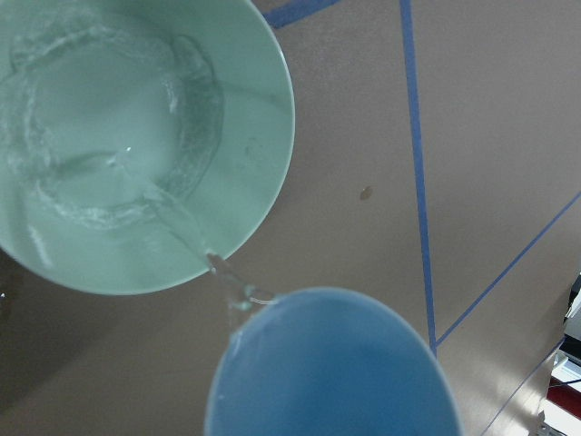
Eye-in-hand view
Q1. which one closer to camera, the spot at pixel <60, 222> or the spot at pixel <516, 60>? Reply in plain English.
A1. The spot at pixel <60, 222> is closest.

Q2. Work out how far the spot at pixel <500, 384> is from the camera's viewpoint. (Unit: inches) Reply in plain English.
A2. About 27.2 inches from the camera.

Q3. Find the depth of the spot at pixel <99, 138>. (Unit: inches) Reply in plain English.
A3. That's 6.9 inches.

